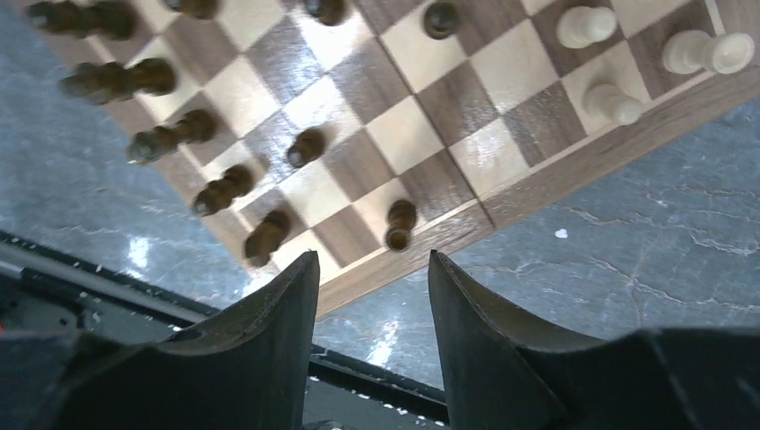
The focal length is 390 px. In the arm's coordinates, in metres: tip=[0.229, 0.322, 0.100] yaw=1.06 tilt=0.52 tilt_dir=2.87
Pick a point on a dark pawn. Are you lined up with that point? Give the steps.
Dark pawn: pixel (154, 143)
Spot straight below the gripper: (388, 208)
Gap right in the image ≈ -0.096 m
Gap up in the image ≈ 0.040 m
Image right, in the arm's axes = (cos(yaw), sin(yaw)) = (cos(1.06), sin(1.06)) = (0.489, 0.872)
Image up, in the arm's axes = (-sin(yaw), cos(yaw)) = (-0.872, 0.489)
Move = gap right × image right + gap up × image up = -0.096 × (0.489, 0.872) + 0.040 × (-0.872, 0.489) = (-0.082, -0.064) m
Target = tip + move = (0.229, 0.322) + (-0.082, -0.064) = (0.147, 0.258) m
Length of the move = √((-0.082)² + (-0.064)²) = 0.104 m
Lined up (within 0.02 m)? 0.104 ≥ 0.02, so no
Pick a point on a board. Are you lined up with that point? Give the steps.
Board: pixel (462, 132)
Spot straight below the gripper: (388, 208)
Gap right in the image ≈ 0.035 m
Gap up in the image ≈ 0.039 m
Image right, in the arm's axes = (cos(yaw), sin(yaw)) = (cos(1.06), sin(1.06)) = (0.489, 0.872)
Image up, in the arm's axes = (-sin(yaw), cos(yaw)) = (-0.872, 0.489)
Move = gap right × image right + gap up × image up = 0.035 × (0.489, 0.872) + 0.039 × (-0.872, 0.489) = (-0.017, 0.050) m
Target = tip + move = (0.229, 0.322) + (-0.017, 0.050) = (0.212, 0.372) m
Length of the move = √((-0.017)² + 0.050²) = 0.053 m
Lined up (within 0.02 m)? 0.053 ≥ 0.02, so no
